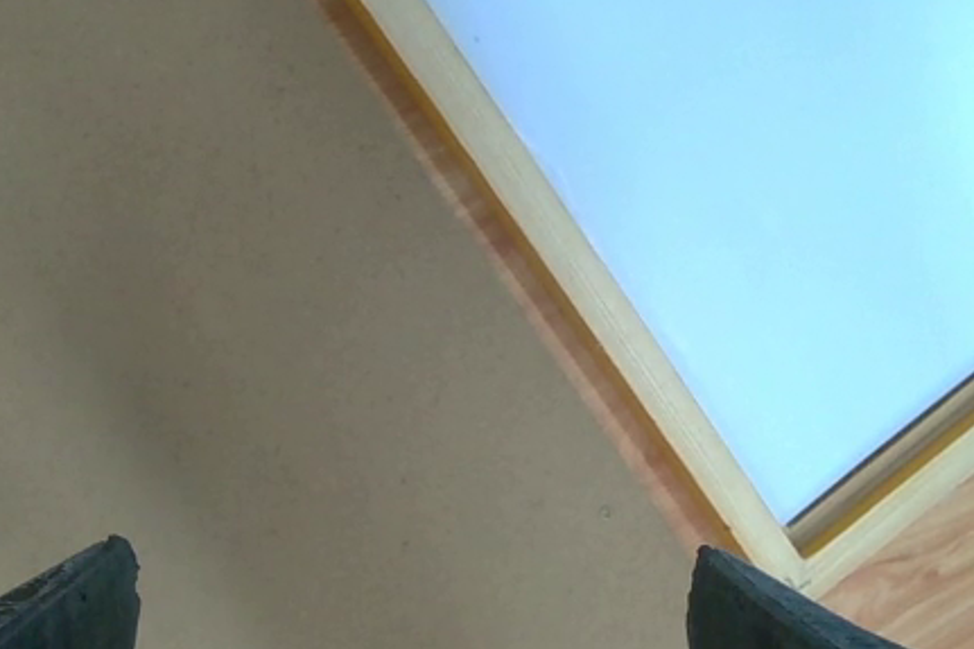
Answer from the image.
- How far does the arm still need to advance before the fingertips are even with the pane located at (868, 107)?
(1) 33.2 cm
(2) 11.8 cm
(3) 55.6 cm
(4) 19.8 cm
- (4)
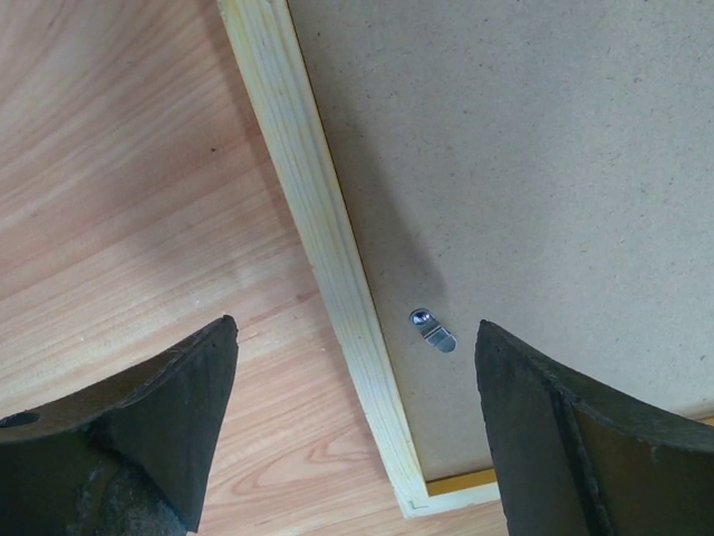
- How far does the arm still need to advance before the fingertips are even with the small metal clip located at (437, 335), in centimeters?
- 1.5 cm
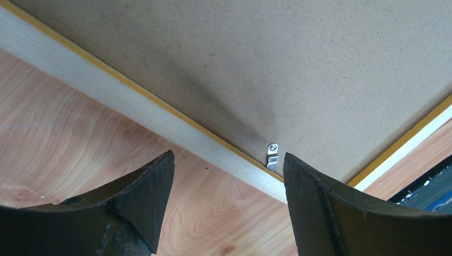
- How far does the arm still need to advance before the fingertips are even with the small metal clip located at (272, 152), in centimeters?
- 1.8 cm
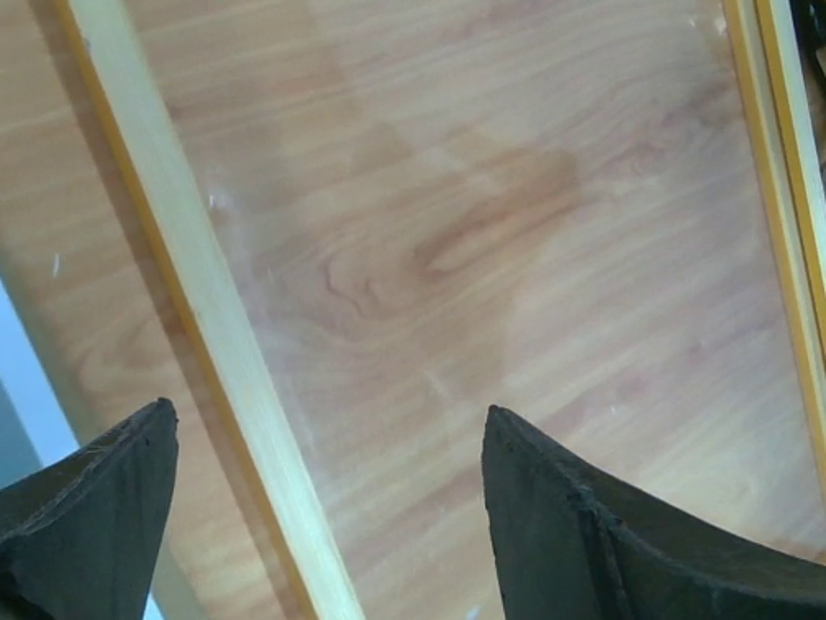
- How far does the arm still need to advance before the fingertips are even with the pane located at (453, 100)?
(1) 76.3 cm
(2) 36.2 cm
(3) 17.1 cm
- (3)
